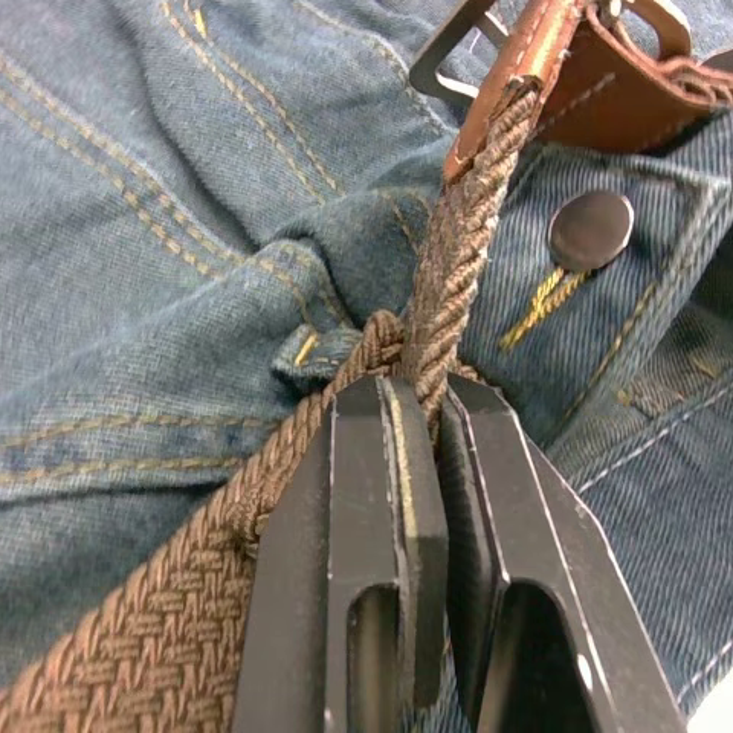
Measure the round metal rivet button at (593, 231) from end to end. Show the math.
Actual size: about 1.4 cm
Edges: (550, 231), (631, 231)
Apparent size = 631 - 550 = 81 px
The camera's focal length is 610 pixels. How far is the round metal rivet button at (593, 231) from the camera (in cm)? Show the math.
Depth = focal length * actual size / apparent size = 610 * 1.4 / 81 = 10.5 cm
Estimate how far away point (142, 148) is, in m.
0.140
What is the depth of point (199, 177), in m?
0.138
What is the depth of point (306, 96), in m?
0.156
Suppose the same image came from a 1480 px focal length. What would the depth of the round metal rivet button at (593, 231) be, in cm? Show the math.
Depth = focal length * actual size / apparent size = 1480 * 1.4 / 81 = 25.6 cm
